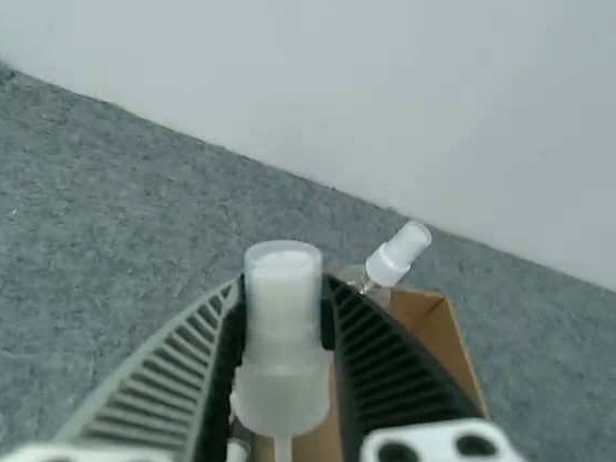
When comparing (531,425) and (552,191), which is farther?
(552,191)

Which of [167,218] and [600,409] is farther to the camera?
[600,409]

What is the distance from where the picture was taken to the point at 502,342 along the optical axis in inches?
19.74

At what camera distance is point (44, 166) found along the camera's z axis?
1.388 ft

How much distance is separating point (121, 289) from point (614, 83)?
470mm

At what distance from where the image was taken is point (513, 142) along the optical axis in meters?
0.507

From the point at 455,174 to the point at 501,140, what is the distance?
0.193 ft

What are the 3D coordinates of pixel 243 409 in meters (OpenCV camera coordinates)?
(-0.018, 0.048, 0.134)

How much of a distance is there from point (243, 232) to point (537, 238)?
36.3 cm

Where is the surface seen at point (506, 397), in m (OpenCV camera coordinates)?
(0.181, 0.151, 0.448)

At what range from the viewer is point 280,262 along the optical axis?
0.406 ft

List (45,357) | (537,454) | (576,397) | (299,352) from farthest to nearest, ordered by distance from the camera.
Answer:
(576,397)
(537,454)
(45,357)
(299,352)

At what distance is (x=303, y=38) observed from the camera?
0.454 m

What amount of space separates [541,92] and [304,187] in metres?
0.256

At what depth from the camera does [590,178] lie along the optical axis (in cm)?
52.9

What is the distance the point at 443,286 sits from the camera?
1.721ft

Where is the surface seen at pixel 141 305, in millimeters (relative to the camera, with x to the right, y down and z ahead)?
(-121, 54, 363)

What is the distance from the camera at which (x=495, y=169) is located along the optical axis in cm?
53.2

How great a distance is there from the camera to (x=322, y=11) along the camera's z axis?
0.436 metres

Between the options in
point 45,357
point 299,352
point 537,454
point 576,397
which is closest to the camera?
point 299,352

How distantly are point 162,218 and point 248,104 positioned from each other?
0.153 meters

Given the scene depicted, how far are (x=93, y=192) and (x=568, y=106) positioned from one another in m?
0.447

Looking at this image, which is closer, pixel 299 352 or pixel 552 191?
pixel 299 352
